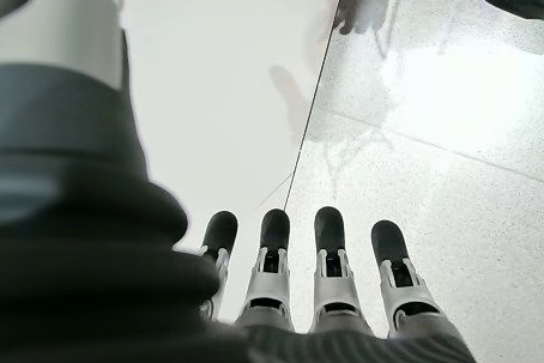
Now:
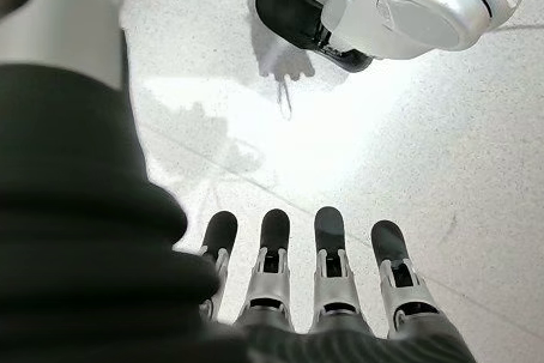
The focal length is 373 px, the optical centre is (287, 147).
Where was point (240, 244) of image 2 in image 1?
[481, 221]
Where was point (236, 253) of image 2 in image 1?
[478, 229]
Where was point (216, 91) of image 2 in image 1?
[438, 82]
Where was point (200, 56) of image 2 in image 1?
[419, 54]
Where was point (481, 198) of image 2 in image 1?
out of view
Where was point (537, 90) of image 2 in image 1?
out of view
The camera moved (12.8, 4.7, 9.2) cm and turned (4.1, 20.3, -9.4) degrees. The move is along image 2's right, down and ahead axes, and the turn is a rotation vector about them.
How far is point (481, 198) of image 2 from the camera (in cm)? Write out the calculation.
Match in image 1: out of view, so can't triangulate
Depth by eye ≈ 56.9 cm
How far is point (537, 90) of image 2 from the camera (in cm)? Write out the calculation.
Match in image 1: out of view, so can't triangulate
Depth by eye ≈ 54.8 cm
